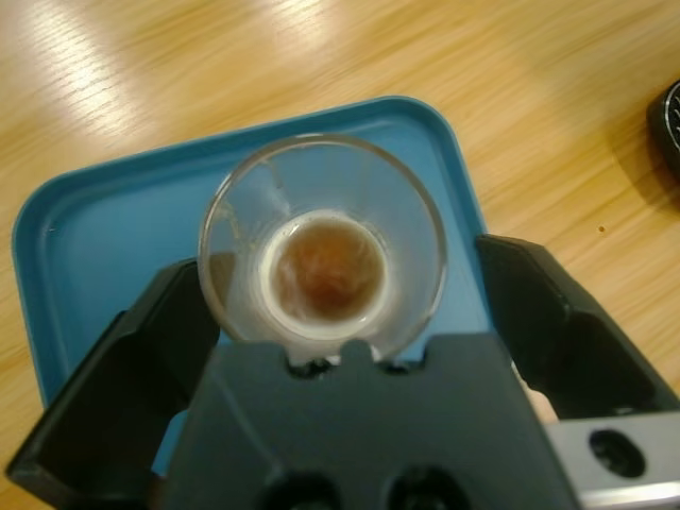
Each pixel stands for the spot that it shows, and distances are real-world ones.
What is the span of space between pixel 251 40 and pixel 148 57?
61 mm

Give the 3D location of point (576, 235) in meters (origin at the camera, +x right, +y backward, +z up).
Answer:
(0.138, -0.189, 0.024)

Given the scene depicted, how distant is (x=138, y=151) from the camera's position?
0.577ft

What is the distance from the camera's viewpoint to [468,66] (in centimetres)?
19.5

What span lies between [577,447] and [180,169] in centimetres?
20.1

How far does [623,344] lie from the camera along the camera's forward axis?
64 millimetres

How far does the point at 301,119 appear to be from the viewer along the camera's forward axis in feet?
0.565

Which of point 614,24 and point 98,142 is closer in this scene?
point 98,142

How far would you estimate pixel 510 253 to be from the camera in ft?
0.317

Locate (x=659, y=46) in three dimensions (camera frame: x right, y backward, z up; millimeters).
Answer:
(219, -207, 161)

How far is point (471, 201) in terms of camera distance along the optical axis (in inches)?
6.93

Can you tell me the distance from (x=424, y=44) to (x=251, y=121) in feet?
0.386

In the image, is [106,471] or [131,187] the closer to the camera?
[106,471]

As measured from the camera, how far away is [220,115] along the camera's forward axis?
0.594ft

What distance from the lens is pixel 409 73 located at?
192 mm

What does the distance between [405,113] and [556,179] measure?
10.1 centimetres

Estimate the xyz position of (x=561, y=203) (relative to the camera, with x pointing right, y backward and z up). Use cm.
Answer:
(13.0, -19.0, 4.4)

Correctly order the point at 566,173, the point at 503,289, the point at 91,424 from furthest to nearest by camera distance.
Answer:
the point at 566,173
the point at 503,289
the point at 91,424

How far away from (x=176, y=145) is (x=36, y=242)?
92 mm

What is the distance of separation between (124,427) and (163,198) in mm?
141

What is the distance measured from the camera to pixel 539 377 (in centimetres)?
8.4

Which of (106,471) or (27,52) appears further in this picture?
(27,52)

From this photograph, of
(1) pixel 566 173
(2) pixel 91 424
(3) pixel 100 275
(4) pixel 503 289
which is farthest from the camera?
(1) pixel 566 173
